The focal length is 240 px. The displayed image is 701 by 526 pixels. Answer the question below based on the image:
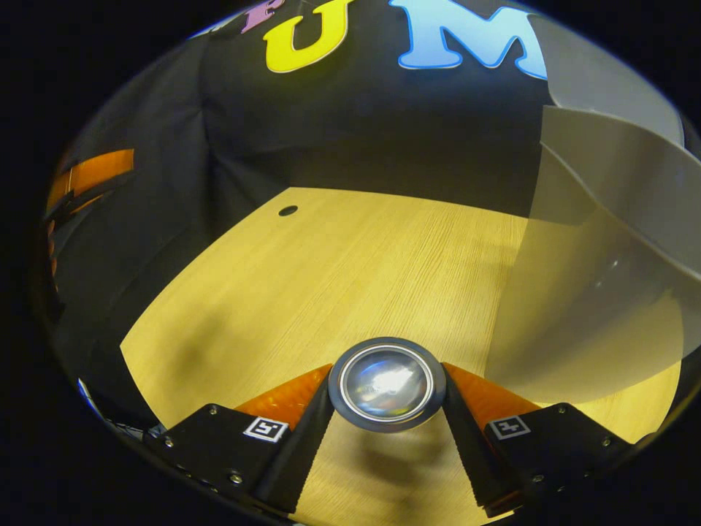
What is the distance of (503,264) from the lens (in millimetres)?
339

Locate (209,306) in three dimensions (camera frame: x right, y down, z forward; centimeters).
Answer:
(-28.2, 9.3, 39.6)

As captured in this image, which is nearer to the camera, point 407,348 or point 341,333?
point 407,348

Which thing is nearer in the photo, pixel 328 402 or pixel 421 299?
pixel 328 402

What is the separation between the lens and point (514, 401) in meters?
0.069

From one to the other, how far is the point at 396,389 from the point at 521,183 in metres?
0.509

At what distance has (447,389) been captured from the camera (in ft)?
0.334

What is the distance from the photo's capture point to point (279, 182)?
0.736 metres

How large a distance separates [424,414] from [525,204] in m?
0.530

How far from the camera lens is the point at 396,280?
36.9 centimetres

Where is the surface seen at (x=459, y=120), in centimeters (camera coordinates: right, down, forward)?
(19.9, -32.3, 34.1)

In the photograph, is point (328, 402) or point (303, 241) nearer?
point (328, 402)

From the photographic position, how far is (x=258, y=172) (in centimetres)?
72.3

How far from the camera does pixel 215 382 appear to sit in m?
0.270

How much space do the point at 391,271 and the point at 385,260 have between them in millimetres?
33

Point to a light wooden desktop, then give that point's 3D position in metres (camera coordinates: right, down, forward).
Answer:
[369, 263], at (0.034, 0.001, 0.413)

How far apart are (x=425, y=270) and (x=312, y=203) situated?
403mm

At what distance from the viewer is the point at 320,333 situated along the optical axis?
1.035 ft
